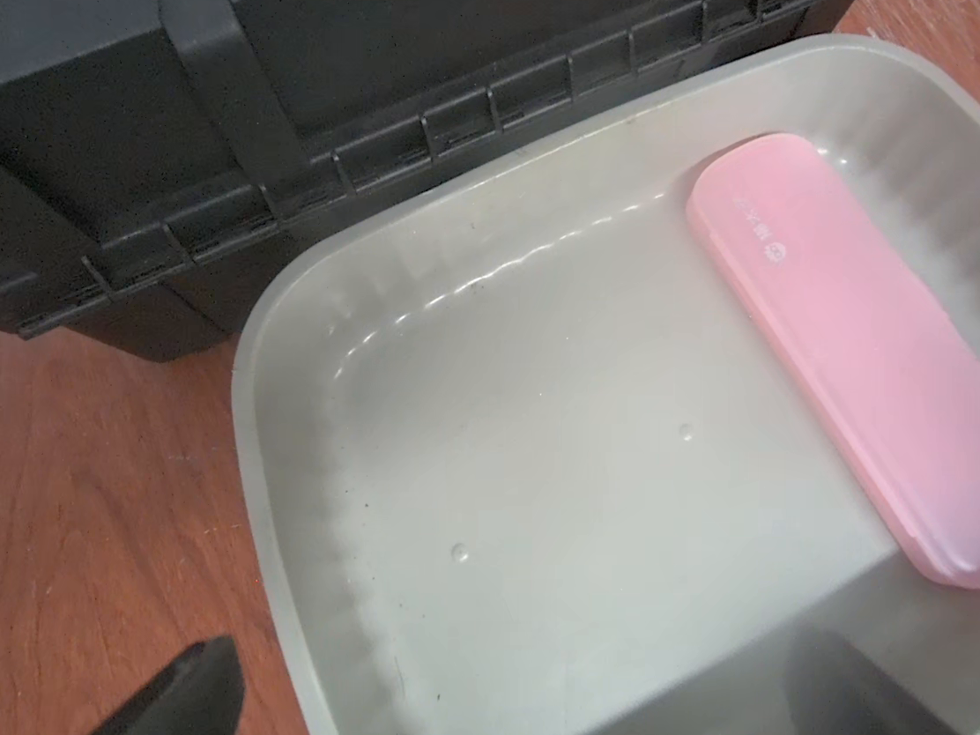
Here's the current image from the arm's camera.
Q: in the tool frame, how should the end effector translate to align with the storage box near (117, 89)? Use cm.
10.5 centimeters to the left and 6.8 centimeters up in the tool frame.
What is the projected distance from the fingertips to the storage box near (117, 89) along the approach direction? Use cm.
Around 10.2 centimeters to go.
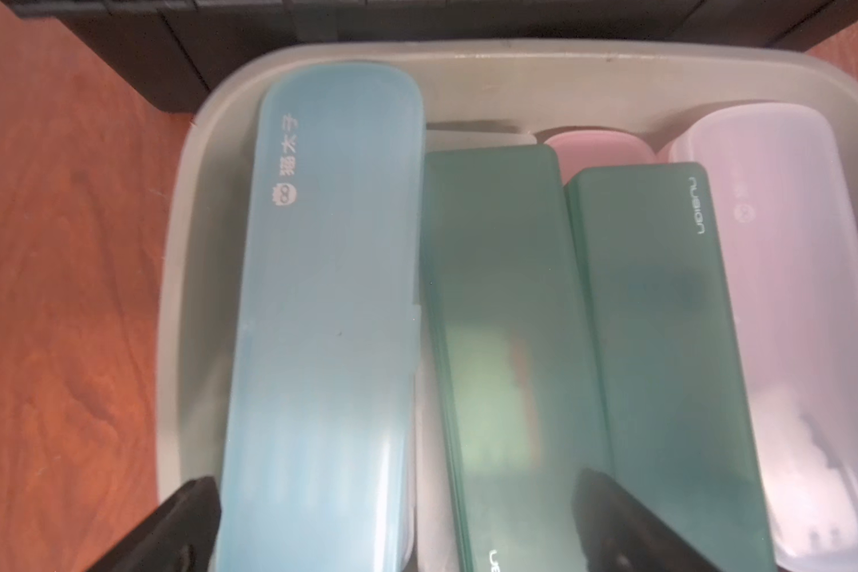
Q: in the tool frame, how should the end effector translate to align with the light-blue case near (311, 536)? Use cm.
3.3 centimeters to the left and 5.8 centimeters down in the tool frame.
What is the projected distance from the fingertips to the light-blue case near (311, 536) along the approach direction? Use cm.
Around 2.3 centimeters to go.
